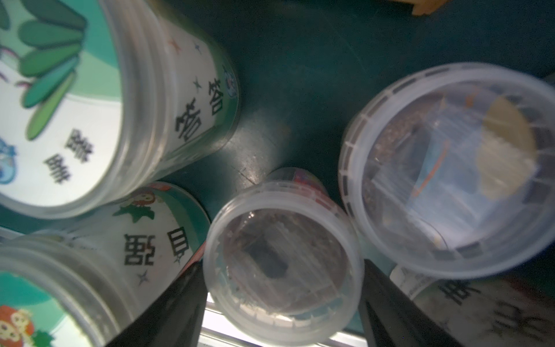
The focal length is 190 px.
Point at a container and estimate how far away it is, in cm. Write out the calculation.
Position in the image: (284, 268)
Opposite edges: (216, 306), (351, 224)
Apparent size = √((351 - 216)² + (306 - 224)²) = 158 px
Actual size ≈ 6.7 cm
Depth = focal length × actual size / apparent size = 190 × 6.7 / 158 = 8.1 cm
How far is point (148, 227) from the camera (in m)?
0.113
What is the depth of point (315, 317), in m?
0.085
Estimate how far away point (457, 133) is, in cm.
6.8
